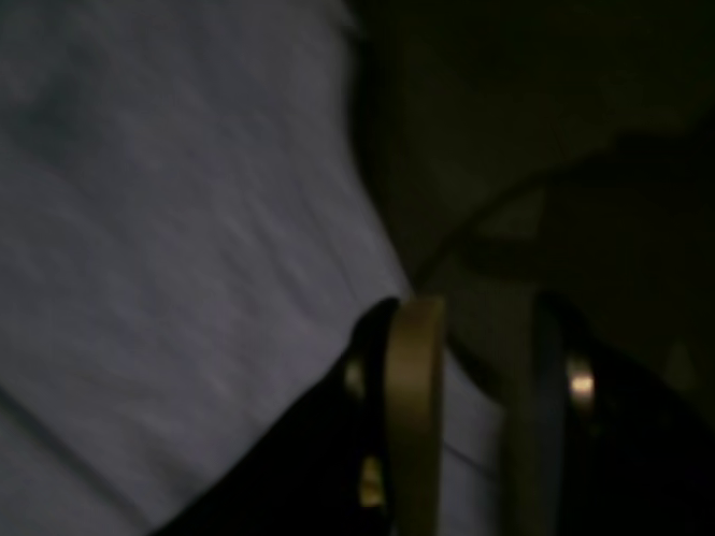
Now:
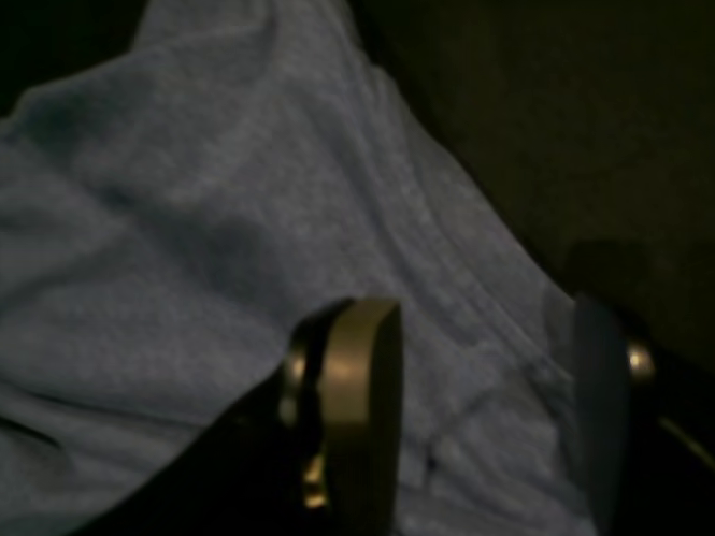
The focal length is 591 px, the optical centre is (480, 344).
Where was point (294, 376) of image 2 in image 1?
on the gripper
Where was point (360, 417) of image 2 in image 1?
on the gripper
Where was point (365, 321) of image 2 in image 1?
on the gripper
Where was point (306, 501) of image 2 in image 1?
on the gripper
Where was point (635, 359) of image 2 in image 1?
on the gripper
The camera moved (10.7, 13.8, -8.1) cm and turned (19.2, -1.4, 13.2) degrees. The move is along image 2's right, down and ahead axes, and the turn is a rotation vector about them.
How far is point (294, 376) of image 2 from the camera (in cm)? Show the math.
Match in image 1: it moves with the camera, so can't triangulate
Depth by eye ≈ 7.7 cm
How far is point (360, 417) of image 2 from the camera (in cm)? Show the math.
Match in image 1: it moves with the camera, so can't triangulate
Depth by eye ≈ 7.9 cm
